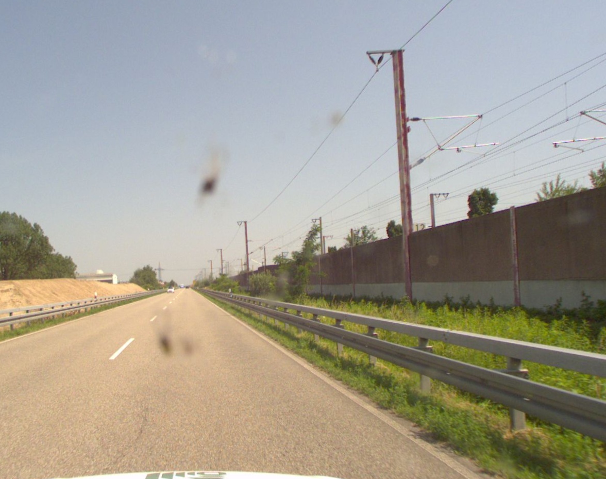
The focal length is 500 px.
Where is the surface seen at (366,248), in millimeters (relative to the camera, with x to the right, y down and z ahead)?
(3199, 584, 29696)

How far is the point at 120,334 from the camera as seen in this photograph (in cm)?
1506

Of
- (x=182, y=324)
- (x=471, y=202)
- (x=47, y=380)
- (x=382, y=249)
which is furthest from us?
(x=471, y=202)

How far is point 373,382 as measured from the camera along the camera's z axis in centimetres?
752

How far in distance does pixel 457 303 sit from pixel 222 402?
14.9 m

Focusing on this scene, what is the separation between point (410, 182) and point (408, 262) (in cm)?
358

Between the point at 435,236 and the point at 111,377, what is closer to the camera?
the point at 111,377

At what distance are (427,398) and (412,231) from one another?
18.6 metres

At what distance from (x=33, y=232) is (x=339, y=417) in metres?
60.2

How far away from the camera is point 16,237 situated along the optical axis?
5318 cm

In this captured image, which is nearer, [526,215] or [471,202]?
[526,215]

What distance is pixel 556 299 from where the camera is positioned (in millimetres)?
15749

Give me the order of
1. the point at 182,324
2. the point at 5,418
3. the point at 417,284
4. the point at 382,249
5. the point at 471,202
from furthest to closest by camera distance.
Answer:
the point at 471,202 > the point at 382,249 > the point at 417,284 > the point at 182,324 > the point at 5,418

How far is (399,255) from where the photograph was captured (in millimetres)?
25562

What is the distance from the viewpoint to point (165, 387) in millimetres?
7023

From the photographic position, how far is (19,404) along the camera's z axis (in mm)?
5708

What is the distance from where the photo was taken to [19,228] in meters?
54.1

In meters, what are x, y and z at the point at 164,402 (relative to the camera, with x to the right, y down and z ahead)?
(-1.80, 2.09, 6.15)

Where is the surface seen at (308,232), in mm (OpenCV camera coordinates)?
(62, -385, 30812)

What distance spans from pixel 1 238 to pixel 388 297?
46655 mm

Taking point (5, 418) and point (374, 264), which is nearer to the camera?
point (5, 418)

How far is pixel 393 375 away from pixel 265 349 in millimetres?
4170

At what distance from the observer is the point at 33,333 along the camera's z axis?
15.8m
